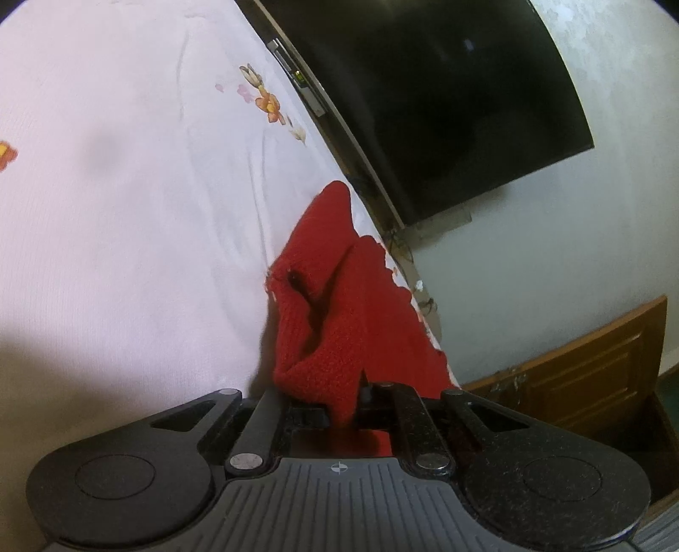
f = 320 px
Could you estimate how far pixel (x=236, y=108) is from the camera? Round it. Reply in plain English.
From the lens, pixel (x=236, y=108) is about 18 cm away.
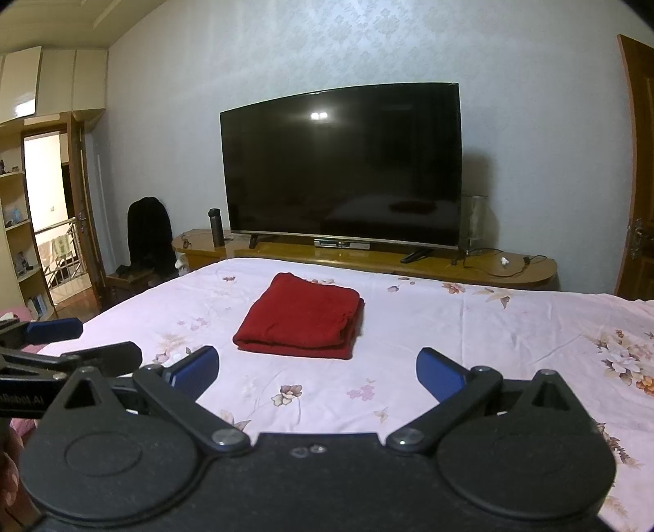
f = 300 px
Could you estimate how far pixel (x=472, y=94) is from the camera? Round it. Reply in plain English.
From the lens, pixel (x=472, y=94) is about 111 cm away.
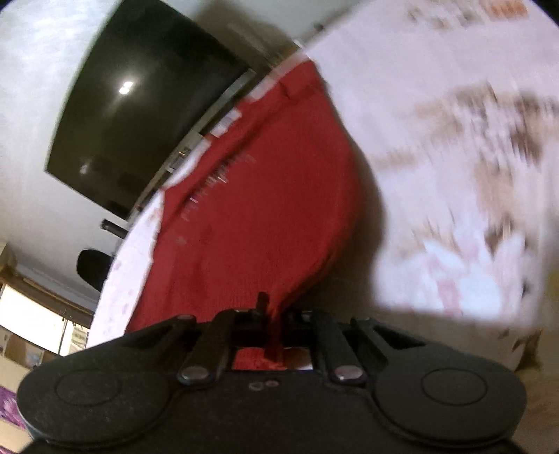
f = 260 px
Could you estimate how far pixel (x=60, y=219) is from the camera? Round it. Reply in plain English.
From the lens, pixel (x=60, y=219) is about 174 cm away.
